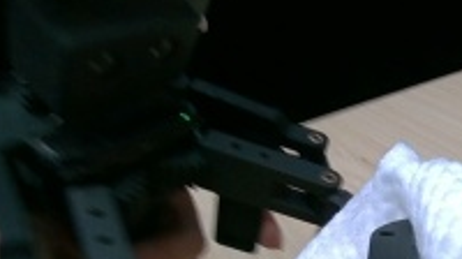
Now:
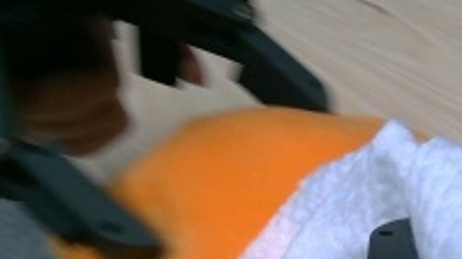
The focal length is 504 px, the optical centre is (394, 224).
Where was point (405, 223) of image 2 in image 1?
moved
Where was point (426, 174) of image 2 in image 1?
moved
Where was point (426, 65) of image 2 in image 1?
out of view
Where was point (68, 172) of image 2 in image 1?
moved
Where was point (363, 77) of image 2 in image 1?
out of view
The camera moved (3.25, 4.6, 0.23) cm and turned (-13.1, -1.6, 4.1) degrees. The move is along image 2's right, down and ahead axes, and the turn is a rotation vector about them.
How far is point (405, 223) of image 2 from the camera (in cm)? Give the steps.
Match in image 1: it moved, so can't triangulate
Estimated depth ≈ 9.8 cm
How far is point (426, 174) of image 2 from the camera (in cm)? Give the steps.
Match in image 1: it moved, so can't triangulate
Estimated depth ≈ 9.5 cm
